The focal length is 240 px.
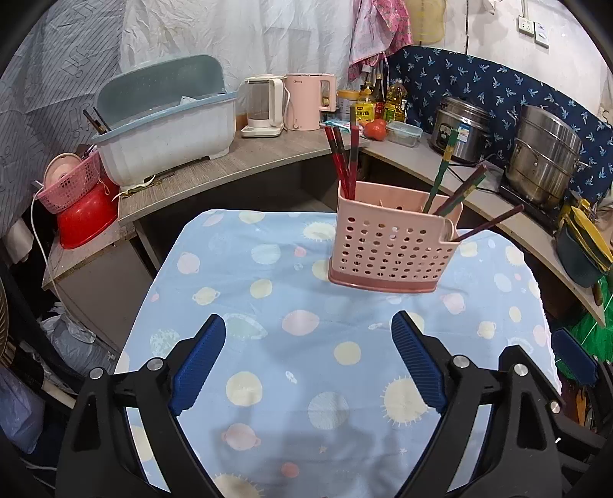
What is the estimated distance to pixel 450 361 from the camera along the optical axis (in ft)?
0.228

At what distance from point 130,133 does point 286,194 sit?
0.797 m

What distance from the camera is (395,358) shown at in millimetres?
272

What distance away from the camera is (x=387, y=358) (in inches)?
10.72

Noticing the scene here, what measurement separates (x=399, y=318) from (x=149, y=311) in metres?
0.367

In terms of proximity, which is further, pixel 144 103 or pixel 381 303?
pixel 144 103

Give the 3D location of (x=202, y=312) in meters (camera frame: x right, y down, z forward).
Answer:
(-0.155, 0.095, 0.318)

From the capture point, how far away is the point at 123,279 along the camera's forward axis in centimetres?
50.9

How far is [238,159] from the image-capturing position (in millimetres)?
597

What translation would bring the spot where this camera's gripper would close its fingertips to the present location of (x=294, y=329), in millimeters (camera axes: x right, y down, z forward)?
(-17, 74, 173)

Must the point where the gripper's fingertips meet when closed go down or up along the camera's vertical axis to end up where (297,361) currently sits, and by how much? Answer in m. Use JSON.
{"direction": "down", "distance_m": 0.106}

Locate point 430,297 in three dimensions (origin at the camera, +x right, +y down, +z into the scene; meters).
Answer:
(0.198, 0.078, 0.336)

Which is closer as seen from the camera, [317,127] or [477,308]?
[477,308]

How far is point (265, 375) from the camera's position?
0.844ft

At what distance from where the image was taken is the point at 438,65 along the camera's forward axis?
788mm

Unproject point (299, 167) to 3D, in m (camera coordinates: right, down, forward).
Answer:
(-0.038, -0.391, 1.096)

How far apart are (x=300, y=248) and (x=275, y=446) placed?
0.307 metres

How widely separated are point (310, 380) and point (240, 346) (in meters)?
0.101

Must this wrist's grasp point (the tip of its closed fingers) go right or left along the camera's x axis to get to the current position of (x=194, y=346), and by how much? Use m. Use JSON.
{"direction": "left", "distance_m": 0.045}

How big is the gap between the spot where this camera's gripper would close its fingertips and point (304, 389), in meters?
0.176

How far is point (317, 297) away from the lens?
34.2cm

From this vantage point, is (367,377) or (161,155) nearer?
(367,377)

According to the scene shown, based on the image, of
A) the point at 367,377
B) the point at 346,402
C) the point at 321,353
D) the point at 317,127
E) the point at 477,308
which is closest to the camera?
the point at 346,402

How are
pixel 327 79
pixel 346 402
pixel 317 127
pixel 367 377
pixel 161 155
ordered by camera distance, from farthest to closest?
pixel 317 127 → pixel 327 79 → pixel 161 155 → pixel 367 377 → pixel 346 402

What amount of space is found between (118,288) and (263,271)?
1.627 feet

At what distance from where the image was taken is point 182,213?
0.672 m

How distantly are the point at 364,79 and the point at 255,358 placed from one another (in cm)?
136.8
